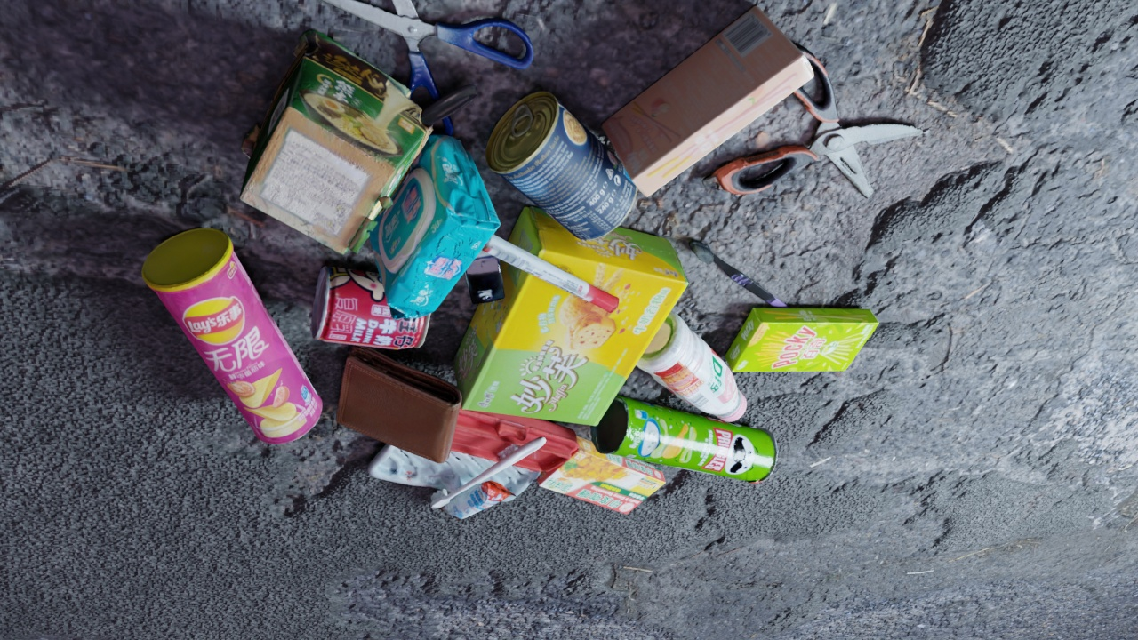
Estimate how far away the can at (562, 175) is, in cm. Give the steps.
Edge pixels: (504, 113), (620, 225)
Actual size parallel to the image plane ≈ 13.2 cm
Apparent size = √((620 - 504)² + (225 - 113)²) = 161 px
Focal length ≈ 820 px
Depth = focal length · actual size / apparent size = 820 · 13.2 / 161 = 67.2 cm
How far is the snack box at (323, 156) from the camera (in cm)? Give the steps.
Edge pixels: (376, 67), (289, 227)
Actual size parallel to the image plane ≈ 12.9 cm
Apparent size = √((376 - 289)² + (227 - 67)²) = 182 px
Depth = focal length · actual size / apparent size = 820 · 12.9 / 182 = 58.1 cm
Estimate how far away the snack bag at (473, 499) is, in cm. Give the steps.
Edge pixels: (448, 513), (504, 486)
Actual size parallel to the image plane ≈ 7.3 cm
Apparent size = √((504 - 448)² + (513 - 486)²) = 62 px
Depth = focal length · actual size / apparent size = 820 · 7.3 / 62 = 96.5 cm
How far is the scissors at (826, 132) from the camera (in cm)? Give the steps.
Edge pixels: (815, 56), (723, 190)
Actual size parallel to the image plane ≈ 14.8 cm
Apparent size = √((815 - 723)² + (190 - 56)²) = 163 px
Depth = focal length · actual size / apparent size = 820 · 14.8 / 163 = 74.5 cm
